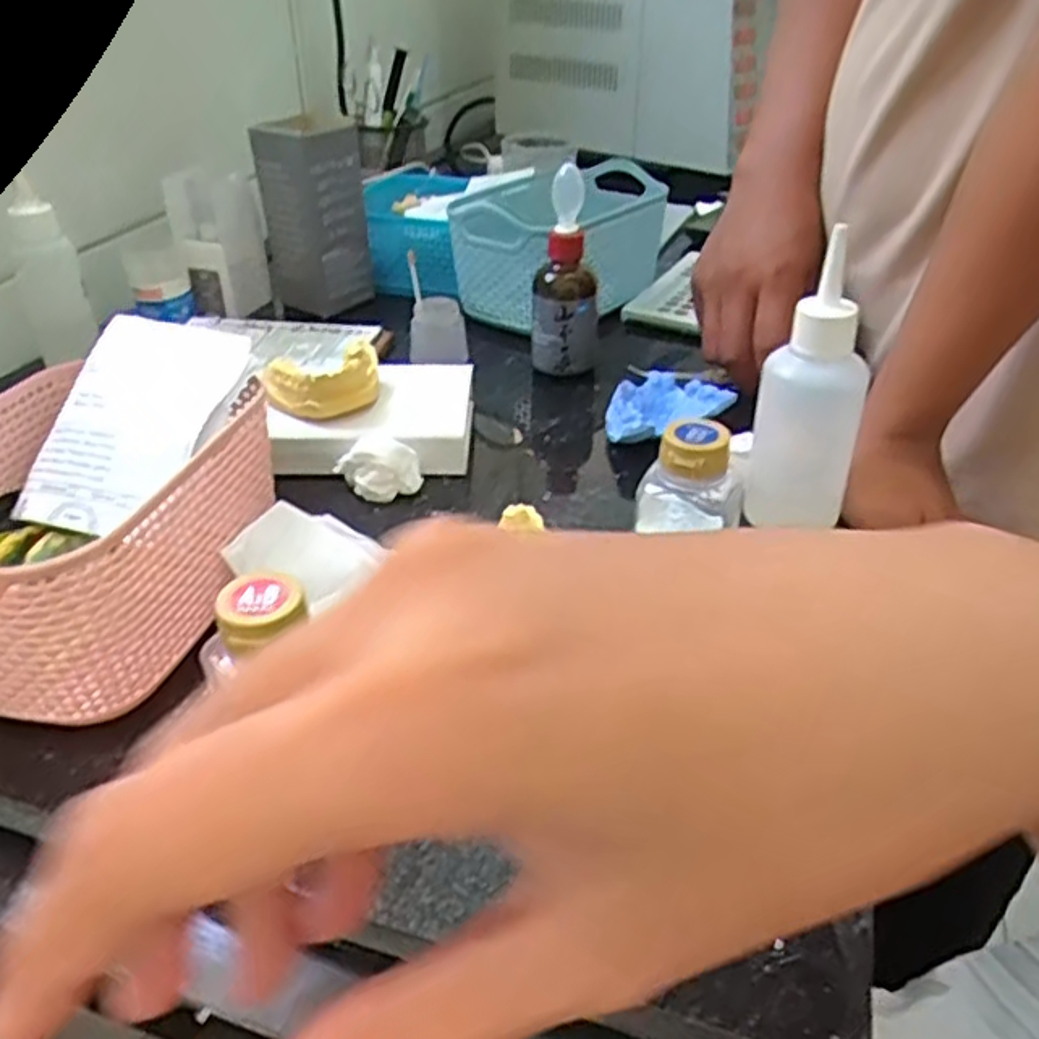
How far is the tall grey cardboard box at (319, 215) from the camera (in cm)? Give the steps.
Opposite edges: (301, 113), (333, 316)
Real size: about 16.1 cm
Size in the image = sqrt((333 - 301)^2 + (316 - 113)^2) = 206 px
Focal length: about 900 px
Depth = focal length * real size / size in the image = 900 * 16.1 / 206 = 70.3 cm
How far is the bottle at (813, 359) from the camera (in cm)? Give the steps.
Opposite edges: (843, 223), (783, 528)
Real size: about 14.2 cm
Size in the image = sqrt((843 - 783)^2 + (528 - 223)^2) = 311 px
Depth = focal length * real size / size in the image = 900 * 14.2 / 311 = 41.1 cm
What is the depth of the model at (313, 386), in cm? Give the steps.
Opposite edges: (267, 397), (378, 371)
Real size: about 6.6 cm
Size in the image = sqrt((378 - 267)^2 + (397 - 371)^2) = 114 px
Depth = focal length * real size / size in the image = 900 * 6.6 / 114 = 52.1 cm
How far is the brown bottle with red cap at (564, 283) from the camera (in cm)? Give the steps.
Opposite edges: (568, 162), (563, 377)
Real size: about 13.9 cm
Size in the image = sqrt((568 - 563)^2 + (377 - 162)^2) = 215 px
Depth = focal length * real size / size in the image = 900 * 13.9 / 215 = 58.2 cm
